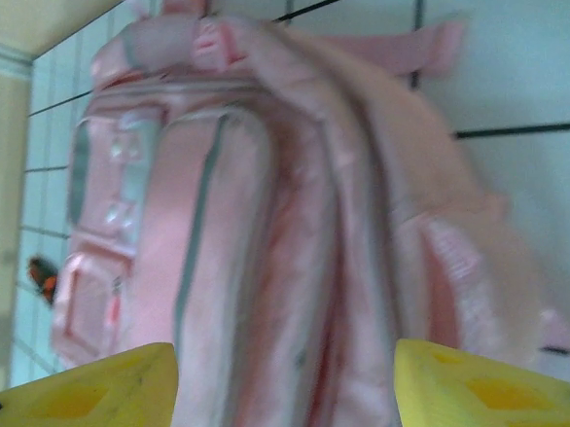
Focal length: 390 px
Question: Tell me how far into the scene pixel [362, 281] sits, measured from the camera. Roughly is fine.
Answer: Roughly 16 cm from the viewpoint.

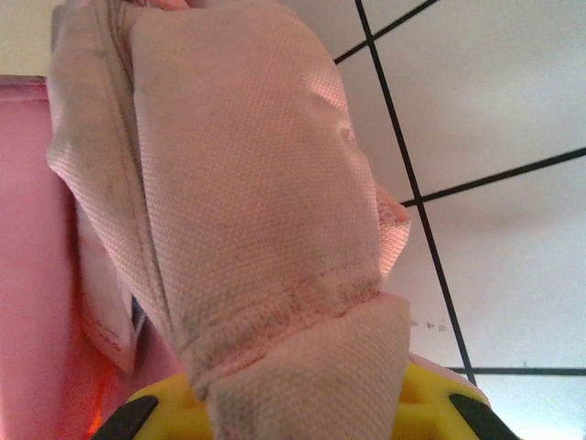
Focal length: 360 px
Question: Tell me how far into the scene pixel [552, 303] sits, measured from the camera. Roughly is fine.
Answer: Roughly 17 cm from the viewpoint.

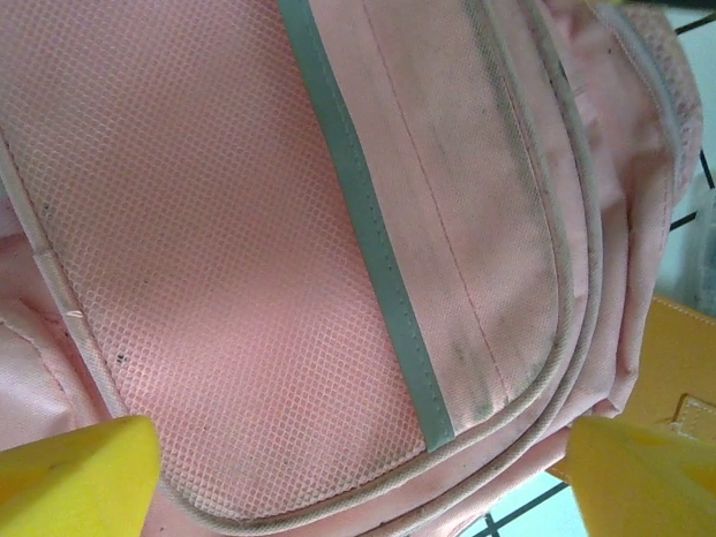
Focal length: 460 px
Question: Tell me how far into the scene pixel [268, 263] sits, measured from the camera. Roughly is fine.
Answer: Roughly 13 cm from the viewpoint.

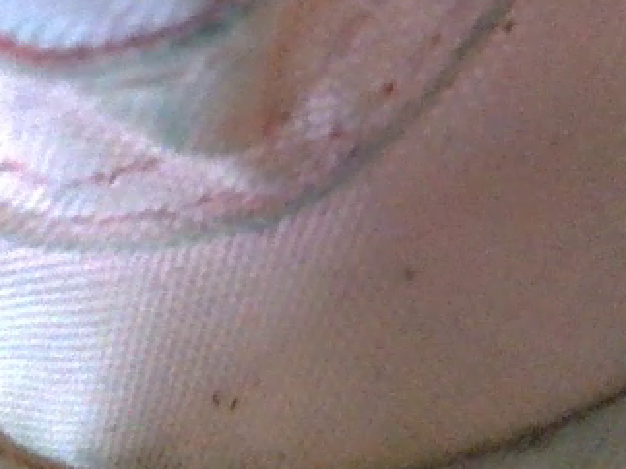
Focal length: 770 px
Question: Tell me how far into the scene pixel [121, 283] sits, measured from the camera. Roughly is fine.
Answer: Roughly 6 cm from the viewpoint.

